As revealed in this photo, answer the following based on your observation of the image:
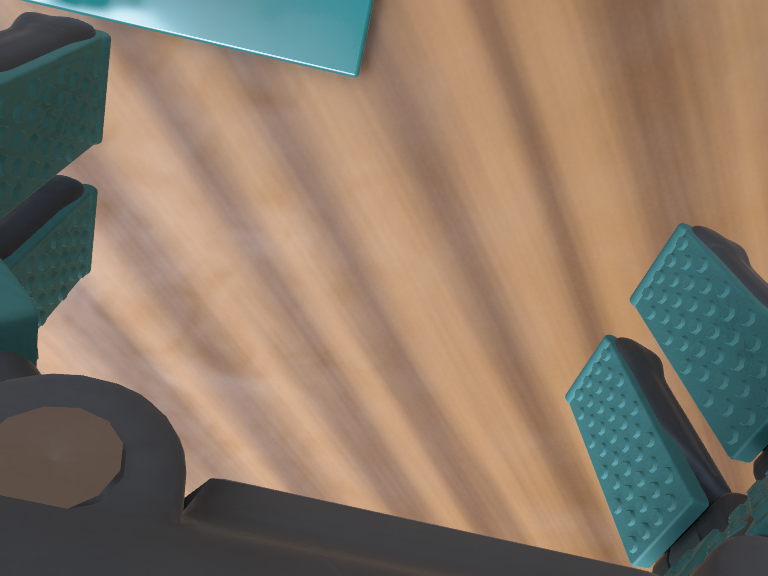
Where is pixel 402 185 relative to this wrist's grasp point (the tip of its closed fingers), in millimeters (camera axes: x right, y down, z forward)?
(9, -36, 141)

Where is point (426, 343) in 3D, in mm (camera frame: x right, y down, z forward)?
(22, 29, 318)

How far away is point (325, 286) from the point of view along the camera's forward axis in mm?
299

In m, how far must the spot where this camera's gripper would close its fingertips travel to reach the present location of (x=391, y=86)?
0.138

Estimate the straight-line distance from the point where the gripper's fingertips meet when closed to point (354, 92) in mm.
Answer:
139

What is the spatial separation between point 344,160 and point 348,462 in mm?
189

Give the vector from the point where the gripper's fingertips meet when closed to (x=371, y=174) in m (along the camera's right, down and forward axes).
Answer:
(-0.004, -0.040, 0.138)

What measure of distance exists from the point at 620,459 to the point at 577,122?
0.169 m

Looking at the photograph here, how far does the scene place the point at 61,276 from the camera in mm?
116

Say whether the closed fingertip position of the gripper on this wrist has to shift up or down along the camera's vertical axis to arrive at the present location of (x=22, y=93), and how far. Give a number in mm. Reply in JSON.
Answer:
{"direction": "up", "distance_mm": 17}

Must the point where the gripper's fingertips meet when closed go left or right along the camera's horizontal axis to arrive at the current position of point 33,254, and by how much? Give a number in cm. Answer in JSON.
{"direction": "left", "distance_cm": 5.6}

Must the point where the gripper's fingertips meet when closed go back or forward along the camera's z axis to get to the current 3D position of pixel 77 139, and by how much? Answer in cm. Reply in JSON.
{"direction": "back", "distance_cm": 2.3}

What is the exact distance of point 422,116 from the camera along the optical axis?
0.253m

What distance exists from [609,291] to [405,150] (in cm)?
12.3

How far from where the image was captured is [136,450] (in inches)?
1.56

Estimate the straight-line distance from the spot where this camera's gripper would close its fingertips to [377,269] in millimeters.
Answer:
165

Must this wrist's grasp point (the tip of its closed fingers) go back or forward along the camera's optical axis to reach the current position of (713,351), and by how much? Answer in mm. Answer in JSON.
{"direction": "back", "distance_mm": 23}

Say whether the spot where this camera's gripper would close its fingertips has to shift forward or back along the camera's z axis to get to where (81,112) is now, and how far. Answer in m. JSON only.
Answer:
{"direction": "back", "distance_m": 0.026}

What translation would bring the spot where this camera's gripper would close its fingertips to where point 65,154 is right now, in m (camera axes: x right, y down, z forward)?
(-0.051, -0.013, -0.028)

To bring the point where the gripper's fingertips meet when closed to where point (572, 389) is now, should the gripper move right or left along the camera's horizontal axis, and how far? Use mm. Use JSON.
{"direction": "right", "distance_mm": 46}
